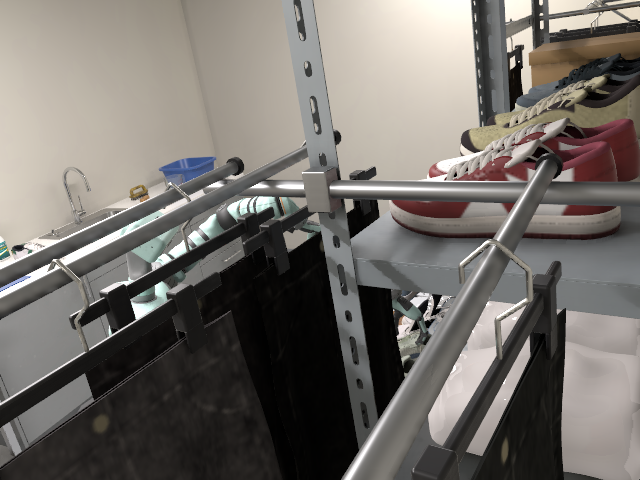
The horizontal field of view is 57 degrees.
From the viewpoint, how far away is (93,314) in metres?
0.591

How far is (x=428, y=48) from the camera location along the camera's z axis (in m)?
3.799

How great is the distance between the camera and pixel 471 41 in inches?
144.13

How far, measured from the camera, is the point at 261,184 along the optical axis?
69.9 cm

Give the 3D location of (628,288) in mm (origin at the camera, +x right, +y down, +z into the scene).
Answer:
(280, 44, 532)

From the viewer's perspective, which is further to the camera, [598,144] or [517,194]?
[598,144]

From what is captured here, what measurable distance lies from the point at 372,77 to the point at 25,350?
8.938 feet

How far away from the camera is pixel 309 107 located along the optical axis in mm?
643

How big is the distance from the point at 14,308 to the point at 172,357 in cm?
17.6

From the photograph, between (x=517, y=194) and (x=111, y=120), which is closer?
(x=517, y=194)

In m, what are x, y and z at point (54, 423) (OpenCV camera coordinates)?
(-1.351, 0.934, 2.980)

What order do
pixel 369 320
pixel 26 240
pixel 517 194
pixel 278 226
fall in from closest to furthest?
pixel 517 194 < pixel 278 226 < pixel 369 320 < pixel 26 240

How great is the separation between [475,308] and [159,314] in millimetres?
344

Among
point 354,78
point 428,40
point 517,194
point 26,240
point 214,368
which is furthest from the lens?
point 354,78

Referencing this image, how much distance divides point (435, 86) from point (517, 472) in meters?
3.689

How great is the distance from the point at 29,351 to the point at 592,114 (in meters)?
2.800

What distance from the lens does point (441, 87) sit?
3.856 metres

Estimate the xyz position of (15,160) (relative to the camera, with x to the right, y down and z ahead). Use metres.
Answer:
(-1.756, -0.458, 3.376)

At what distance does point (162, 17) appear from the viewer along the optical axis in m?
4.362

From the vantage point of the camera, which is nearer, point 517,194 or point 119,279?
point 517,194

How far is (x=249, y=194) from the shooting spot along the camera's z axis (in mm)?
714

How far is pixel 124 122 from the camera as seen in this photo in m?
4.072

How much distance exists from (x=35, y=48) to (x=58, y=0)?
1.206 feet
